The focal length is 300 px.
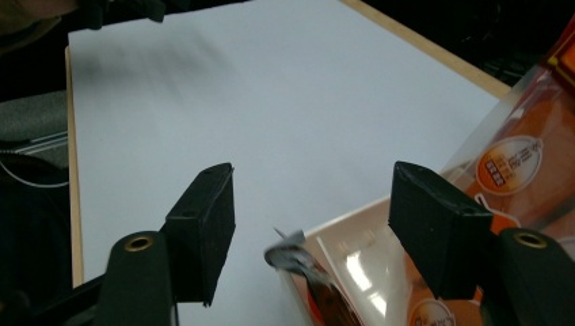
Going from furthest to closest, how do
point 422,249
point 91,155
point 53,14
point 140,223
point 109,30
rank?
1. point 109,30
2. point 53,14
3. point 91,155
4. point 140,223
5. point 422,249

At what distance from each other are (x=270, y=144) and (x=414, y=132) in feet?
0.56

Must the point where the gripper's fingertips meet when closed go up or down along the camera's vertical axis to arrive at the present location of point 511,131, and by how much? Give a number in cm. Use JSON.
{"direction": "up", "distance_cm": 2.5}

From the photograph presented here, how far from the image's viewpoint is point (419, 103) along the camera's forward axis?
1.265 feet

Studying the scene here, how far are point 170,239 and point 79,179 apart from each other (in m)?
0.30

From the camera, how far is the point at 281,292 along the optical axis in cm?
22.6

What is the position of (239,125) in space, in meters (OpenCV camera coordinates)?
(-0.057, -0.045, 0.353)

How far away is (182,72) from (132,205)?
0.23 m

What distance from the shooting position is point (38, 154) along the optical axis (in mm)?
1200

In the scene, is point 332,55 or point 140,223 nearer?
point 140,223

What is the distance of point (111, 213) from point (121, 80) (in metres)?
0.23

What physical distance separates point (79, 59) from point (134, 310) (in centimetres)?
53.2

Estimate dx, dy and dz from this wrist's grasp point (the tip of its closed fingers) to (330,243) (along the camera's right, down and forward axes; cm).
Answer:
(2.3, 5.2, 10.3)

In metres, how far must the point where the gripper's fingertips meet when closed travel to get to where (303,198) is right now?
0.17

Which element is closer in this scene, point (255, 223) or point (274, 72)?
point (255, 223)

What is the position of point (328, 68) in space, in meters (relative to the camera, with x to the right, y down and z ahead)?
(0.062, -0.141, 0.439)

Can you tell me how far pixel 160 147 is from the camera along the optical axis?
32.9 cm

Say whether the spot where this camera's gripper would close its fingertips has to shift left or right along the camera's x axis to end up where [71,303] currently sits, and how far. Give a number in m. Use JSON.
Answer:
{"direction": "left", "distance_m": 0.053}

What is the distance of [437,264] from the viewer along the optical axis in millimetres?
73

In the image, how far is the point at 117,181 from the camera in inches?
11.70

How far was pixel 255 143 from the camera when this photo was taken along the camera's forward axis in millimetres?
334

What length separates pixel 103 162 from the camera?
314mm

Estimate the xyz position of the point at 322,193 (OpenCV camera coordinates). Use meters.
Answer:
(0.034, 0.030, 0.289)

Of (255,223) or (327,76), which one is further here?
(327,76)

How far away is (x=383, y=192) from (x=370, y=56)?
26.6 centimetres

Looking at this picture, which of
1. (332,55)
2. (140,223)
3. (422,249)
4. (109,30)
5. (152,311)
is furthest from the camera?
(109,30)

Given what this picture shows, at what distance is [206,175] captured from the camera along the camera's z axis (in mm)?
89
